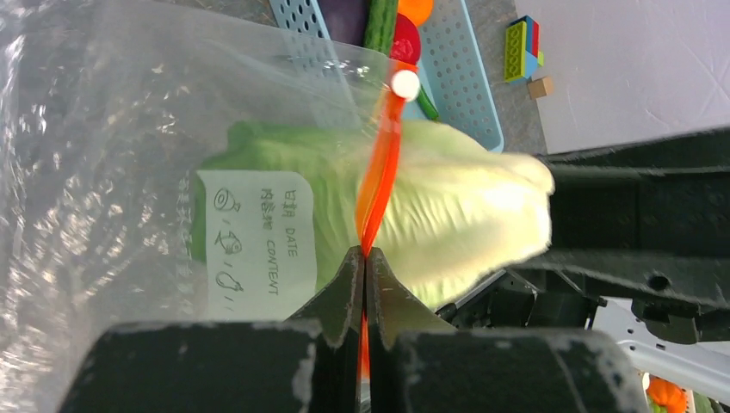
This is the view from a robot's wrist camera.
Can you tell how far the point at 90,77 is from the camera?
Measured from the camera, the point at 90,77 is 0.287m away.
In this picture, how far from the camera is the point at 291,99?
The range from the camera to the point at 291,99 is 0.355m.
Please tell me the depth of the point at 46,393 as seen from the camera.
Relative to the camera, the point at 46,393 sits at a depth of 0.265m.
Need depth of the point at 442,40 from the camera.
In this image, the depth of the point at 442,40 is roughly 0.467m.
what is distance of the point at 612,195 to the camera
From the viewpoint of this photo, the point at 612,195 is 0.202m away.
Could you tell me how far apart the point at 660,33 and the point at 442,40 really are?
The straight-line distance between the point at 660,33 and the point at 442,40 is 0.350m.
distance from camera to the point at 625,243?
The point at 625,243 is at a depth of 0.197m.
